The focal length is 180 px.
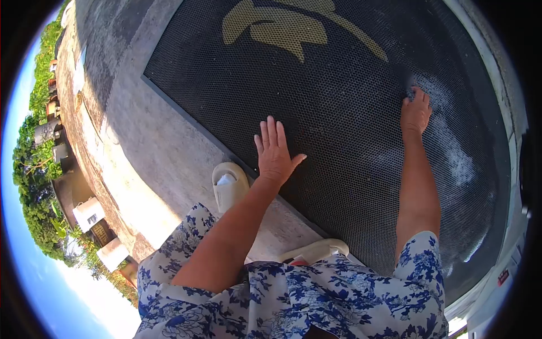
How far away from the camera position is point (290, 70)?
39.1 cm

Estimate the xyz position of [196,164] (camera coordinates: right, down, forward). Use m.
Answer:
(-0.260, -0.032, 0.603)

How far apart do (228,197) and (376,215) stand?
48.8 cm

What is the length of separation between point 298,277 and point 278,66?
46.9 cm

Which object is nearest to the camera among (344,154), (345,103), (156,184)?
(345,103)

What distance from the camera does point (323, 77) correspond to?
1.248 ft

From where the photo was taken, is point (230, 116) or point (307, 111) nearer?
point (307, 111)

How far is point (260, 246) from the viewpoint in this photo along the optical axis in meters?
0.68

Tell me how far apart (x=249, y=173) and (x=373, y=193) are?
396 millimetres

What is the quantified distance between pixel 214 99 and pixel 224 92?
0.140ft

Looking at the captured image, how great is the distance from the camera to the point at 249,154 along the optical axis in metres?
0.53

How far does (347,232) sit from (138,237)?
1593 millimetres

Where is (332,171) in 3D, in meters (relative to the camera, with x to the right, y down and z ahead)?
(0.186, -0.004, 0.472)

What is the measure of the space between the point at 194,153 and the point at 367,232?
676 millimetres

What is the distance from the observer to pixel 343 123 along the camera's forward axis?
16.36 inches

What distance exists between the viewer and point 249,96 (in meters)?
0.45

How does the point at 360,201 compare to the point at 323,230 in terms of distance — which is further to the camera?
the point at 323,230

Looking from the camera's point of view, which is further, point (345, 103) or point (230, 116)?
point (230, 116)

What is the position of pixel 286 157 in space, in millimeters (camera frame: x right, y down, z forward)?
(45, -38, 412)

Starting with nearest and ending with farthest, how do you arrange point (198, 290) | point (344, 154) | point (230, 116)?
point (198, 290)
point (344, 154)
point (230, 116)

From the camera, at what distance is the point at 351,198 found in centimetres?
48.4

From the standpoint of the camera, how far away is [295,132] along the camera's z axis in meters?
0.46

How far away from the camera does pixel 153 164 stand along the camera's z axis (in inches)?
26.49
